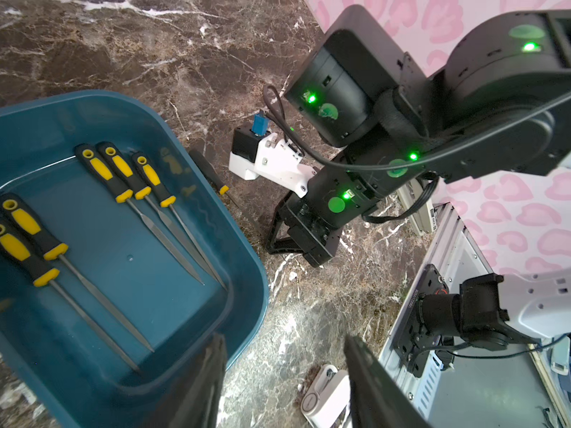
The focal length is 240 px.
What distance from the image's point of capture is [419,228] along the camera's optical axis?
1.681 ft

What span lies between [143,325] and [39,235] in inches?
4.45

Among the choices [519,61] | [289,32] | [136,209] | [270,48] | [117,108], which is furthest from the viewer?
[289,32]

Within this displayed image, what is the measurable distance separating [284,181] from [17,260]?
0.226 m

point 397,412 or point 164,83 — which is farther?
point 164,83

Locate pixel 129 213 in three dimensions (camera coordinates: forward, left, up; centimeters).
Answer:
(24.8, 16.2, 0.0)

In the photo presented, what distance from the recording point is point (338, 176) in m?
0.210

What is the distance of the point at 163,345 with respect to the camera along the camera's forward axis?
0.765ft

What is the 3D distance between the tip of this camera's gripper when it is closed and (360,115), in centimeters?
13.9

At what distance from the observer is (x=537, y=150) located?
0.410 feet

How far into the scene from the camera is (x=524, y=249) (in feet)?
1.895

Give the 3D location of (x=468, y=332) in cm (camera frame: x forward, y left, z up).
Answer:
(35.6, -27.1, -16.5)

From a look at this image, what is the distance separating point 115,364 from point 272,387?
0.165 m

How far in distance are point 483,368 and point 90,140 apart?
0.752 m

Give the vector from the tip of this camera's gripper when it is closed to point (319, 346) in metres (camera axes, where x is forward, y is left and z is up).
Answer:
(0.229, -0.046, -0.117)

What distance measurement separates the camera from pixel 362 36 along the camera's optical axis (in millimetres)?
138

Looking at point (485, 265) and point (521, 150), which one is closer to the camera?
point (521, 150)

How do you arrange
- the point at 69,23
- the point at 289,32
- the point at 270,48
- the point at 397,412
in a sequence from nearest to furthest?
the point at 397,412
the point at 69,23
the point at 270,48
the point at 289,32

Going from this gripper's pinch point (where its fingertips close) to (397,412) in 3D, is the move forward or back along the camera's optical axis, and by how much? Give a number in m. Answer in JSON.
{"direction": "back", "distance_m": 0.035}

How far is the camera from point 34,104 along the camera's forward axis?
0.179m

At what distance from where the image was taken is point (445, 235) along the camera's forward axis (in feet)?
1.885

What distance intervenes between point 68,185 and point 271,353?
10.66 inches

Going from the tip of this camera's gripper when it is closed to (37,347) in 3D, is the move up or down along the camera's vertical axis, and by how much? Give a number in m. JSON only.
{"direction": "down", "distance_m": 0.035}

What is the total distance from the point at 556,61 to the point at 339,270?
1.000 feet

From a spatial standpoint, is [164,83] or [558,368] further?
[558,368]

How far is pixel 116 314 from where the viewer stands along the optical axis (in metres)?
0.218

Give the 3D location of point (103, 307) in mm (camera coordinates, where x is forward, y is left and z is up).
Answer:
(217, 165, -79)
